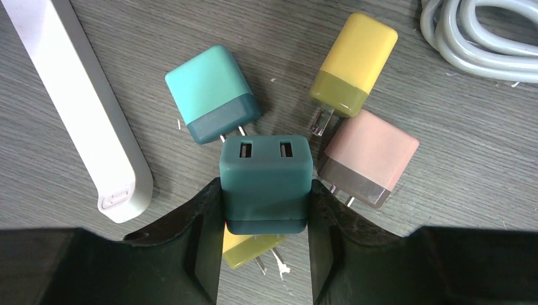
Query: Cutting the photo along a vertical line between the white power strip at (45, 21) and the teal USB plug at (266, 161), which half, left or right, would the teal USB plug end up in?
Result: Right
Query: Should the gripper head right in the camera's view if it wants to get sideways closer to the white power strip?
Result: No
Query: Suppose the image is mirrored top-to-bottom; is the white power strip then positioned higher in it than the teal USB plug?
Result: No
